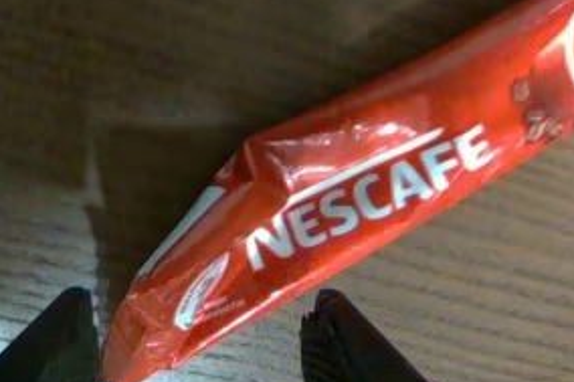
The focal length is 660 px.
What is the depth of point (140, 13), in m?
0.112
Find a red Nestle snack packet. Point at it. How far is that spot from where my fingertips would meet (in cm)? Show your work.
Where the fingertips would meet: at (187, 326), depth ≈ 9.5 cm
Red Nestle snack packet: at (348, 174), depth ≈ 10.9 cm
Forward = object depth - fingertip depth = 10.9 - 9.5 = 1.4 cm
Right of the fingertips ≈ 2.7 cm
Down from the fingertips ≈ -2.0 cm
Straight-line distance = √(forward² + right² + down²) = √(1.4² + 2.7² + (-2.0)²) = 3.6 cm
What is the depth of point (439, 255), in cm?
13.1
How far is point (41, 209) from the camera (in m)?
0.116
